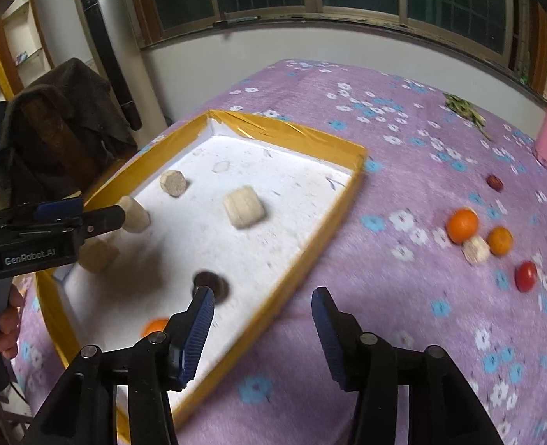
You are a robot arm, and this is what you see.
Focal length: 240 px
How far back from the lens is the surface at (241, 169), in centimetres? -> I'd say 26.8 centimetres.
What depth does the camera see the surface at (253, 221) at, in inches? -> Somewhere near 8.2 inches.
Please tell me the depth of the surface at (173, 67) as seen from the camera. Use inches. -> Maybe 55.5 inches.
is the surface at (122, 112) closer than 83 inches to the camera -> Yes
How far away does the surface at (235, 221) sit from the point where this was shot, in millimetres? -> Around 202 millimetres.
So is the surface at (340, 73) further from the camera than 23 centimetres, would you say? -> Yes
